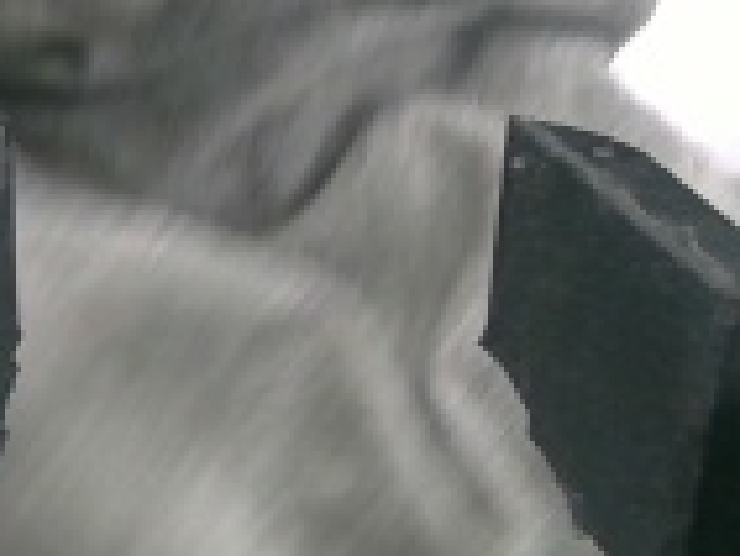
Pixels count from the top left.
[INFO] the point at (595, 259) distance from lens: 10 cm
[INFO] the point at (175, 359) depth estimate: 15 cm
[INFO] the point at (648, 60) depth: 28 cm
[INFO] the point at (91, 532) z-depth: 15 cm
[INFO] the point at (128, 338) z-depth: 15 cm
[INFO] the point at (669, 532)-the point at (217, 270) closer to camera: the point at (669, 532)
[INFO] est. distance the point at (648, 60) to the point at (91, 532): 18 cm
